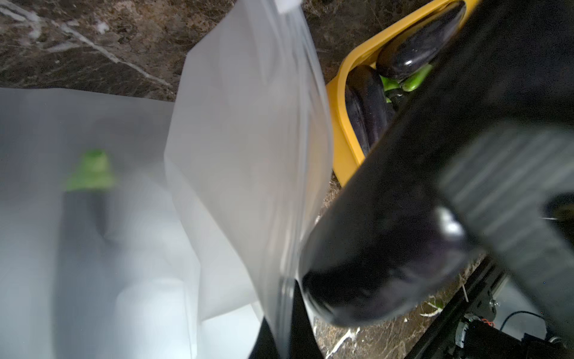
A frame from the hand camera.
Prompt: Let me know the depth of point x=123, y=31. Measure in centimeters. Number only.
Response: 17.3

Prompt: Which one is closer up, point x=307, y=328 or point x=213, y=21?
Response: point x=307, y=328

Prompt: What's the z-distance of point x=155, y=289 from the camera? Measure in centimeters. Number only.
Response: 15.3

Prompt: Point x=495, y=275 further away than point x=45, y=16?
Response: yes

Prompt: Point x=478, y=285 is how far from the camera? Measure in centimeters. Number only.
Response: 36.8

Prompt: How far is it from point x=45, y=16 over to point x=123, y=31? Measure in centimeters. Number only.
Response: 4.9

